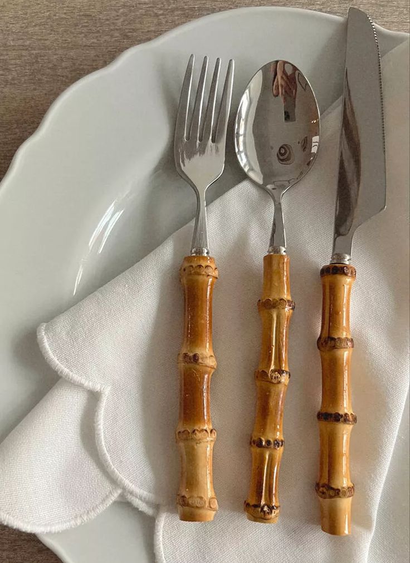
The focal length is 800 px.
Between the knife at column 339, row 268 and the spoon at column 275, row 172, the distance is 5.6 cm.
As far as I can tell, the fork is 34.9 cm from the camera.
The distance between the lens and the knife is 34.8 cm.
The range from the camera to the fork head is 37.4 cm.
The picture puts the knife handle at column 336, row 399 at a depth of 34.0 cm.
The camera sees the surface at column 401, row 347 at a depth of 35.4 cm.
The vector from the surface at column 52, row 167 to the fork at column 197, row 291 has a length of 8.9 cm.
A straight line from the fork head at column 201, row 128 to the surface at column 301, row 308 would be 9.6 cm long.
